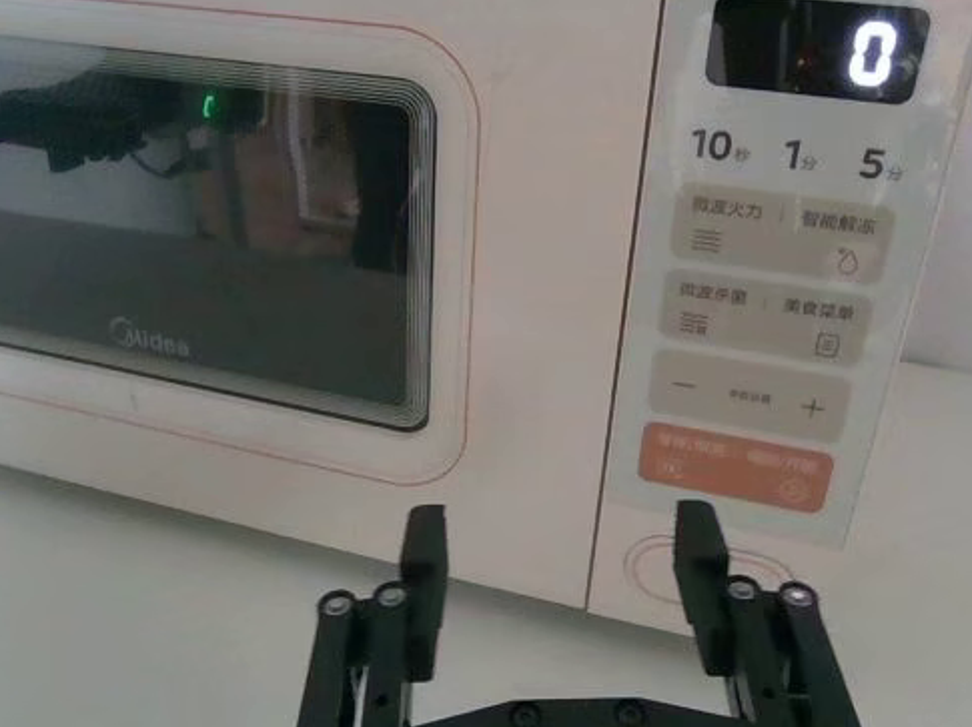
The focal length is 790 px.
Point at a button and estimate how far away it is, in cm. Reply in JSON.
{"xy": [730, 391], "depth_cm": 24.2}
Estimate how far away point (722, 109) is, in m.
0.214
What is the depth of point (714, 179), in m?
0.221
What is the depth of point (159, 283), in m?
0.289
